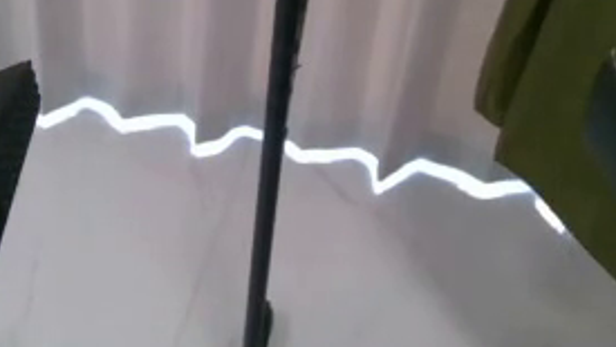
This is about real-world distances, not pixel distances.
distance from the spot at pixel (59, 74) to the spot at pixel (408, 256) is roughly eighty-eight centimetres
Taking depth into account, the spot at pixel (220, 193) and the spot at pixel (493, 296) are fifty-eight centimetres apart.
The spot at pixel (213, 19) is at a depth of one hundred fifty-one centimetres.
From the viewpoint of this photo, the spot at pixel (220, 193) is one hundred fifty-four centimetres away.
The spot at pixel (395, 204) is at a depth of one hundred fifty-nine centimetres.
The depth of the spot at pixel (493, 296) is one hundred forty-two centimetres.
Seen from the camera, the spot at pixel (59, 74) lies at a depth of one hundred sixty-three centimetres.
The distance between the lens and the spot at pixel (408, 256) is one hundred forty-seven centimetres.
